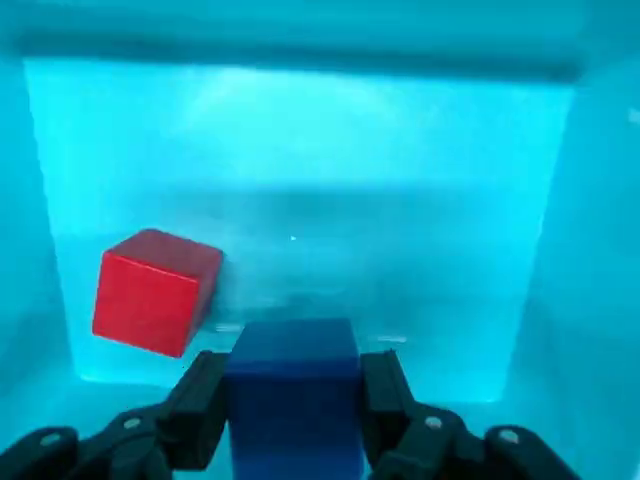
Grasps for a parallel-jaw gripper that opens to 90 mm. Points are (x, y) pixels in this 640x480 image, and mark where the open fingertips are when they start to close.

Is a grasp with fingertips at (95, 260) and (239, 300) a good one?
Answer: Yes

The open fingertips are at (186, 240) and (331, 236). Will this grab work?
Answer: No

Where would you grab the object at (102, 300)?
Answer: [[95, 251], [235, 316]]

